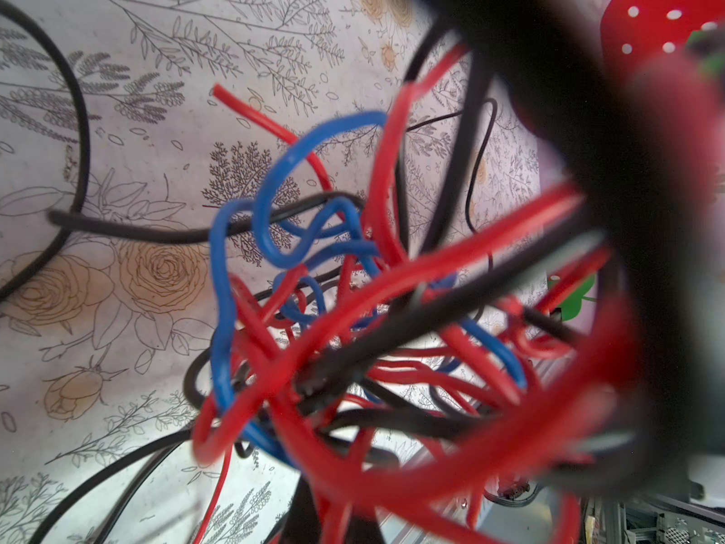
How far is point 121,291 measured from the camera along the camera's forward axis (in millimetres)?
120

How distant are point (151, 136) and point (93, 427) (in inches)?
4.68

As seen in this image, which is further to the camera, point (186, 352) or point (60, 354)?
point (186, 352)

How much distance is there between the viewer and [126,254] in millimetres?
122

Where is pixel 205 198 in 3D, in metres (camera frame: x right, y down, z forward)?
(-0.080, -0.035, 0.147)

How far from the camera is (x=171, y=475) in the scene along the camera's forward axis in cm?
12.9

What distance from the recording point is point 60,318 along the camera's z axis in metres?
0.105

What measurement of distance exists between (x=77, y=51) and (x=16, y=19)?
1.7 cm

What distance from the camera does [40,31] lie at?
0.106 meters

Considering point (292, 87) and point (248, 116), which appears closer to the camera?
point (248, 116)

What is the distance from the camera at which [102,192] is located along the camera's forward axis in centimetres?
11.7

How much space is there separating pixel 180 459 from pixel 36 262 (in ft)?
0.322

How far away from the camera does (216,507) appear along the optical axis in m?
0.143

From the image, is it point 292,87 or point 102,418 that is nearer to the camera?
point 102,418

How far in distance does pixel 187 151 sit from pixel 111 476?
0.456 ft

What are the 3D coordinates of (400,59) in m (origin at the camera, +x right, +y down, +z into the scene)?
(0.030, -0.171, 0.275)

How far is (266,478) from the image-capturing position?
16.4 centimetres

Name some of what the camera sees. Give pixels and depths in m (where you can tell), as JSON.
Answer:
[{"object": "table", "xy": [50, 189], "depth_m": 0.105}, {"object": "cables", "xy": [345, 315]}]
